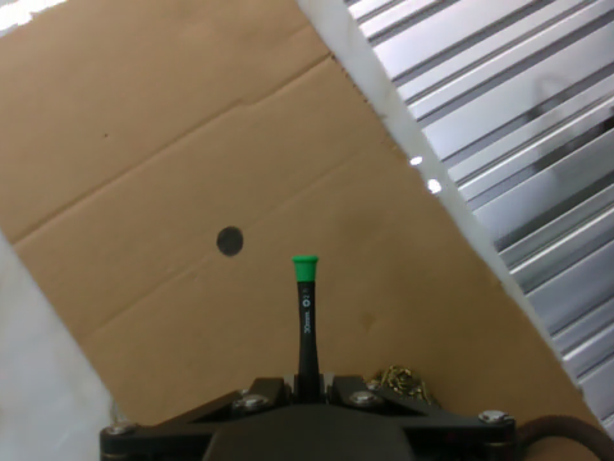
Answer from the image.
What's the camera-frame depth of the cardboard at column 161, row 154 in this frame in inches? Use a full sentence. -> The cardboard at column 161, row 154 lies at roughly 17.8in from the camera.
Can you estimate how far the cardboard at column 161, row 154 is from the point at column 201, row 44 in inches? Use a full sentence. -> The point at column 201, row 44 and the cardboard at column 161, row 154 are 3.7in apart.
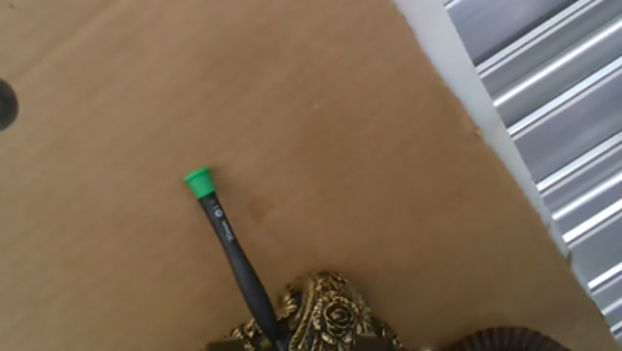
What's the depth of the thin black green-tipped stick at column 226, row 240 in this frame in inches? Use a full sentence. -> The thin black green-tipped stick at column 226, row 240 lies at roughly 12.4in from the camera.
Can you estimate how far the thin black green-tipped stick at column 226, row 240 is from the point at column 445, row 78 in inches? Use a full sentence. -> The point at column 445, row 78 and the thin black green-tipped stick at column 226, row 240 are 5.0in apart.
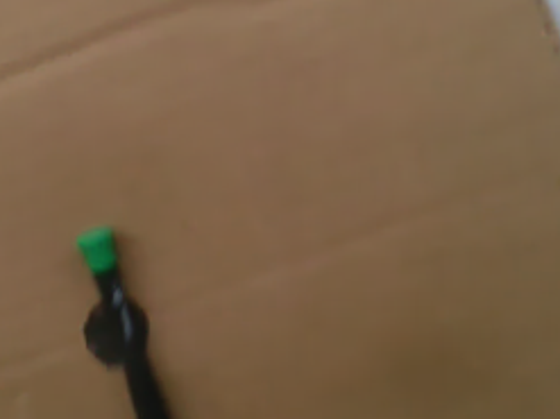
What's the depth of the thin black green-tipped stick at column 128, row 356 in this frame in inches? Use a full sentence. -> The thin black green-tipped stick at column 128, row 356 lies at roughly 12.6in from the camera.
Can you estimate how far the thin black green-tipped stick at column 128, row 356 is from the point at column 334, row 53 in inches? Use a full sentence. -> The point at column 334, row 53 and the thin black green-tipped stick at column 128, row 356 are 4.5in apart.
